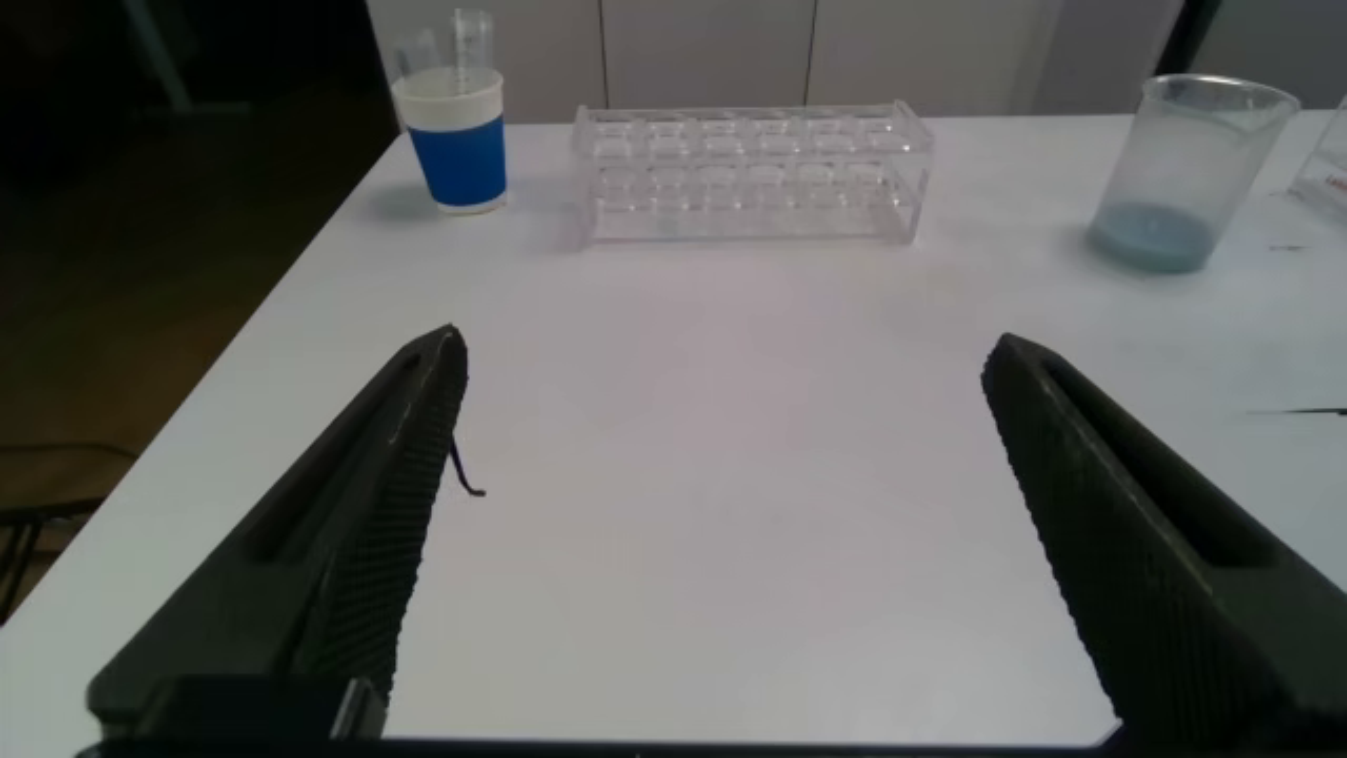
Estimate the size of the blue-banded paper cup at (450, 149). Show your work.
Actual size ≈ 10.3 cm
Opposite edges: (447, 67), (453, 213)
Size in the image = √((453 − 447)² + (213 − 67)²) = 146 px
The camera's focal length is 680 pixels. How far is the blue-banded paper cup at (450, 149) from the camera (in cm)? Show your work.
Distance = focal length × actual size / size in the image = 680 × 10.3 / 146 = 48.0 cm
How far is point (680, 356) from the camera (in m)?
0.39
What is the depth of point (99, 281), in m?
1.88
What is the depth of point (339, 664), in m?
0.07
